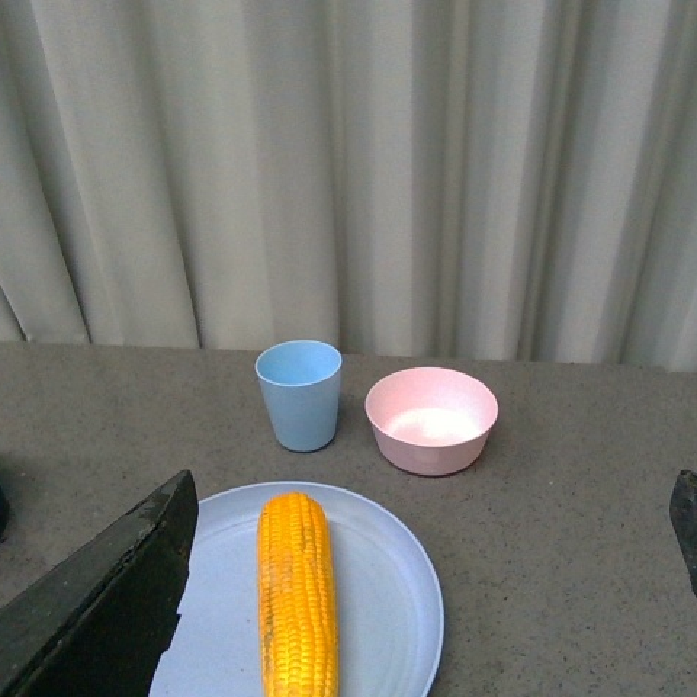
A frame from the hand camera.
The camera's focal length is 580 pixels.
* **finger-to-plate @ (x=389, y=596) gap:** 32.1 centimetres.
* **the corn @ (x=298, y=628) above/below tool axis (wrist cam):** 22.7 centimetres down.
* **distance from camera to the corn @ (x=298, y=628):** 32.5 centimetres.
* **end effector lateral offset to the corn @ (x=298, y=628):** 5.2 centimetres to the left.
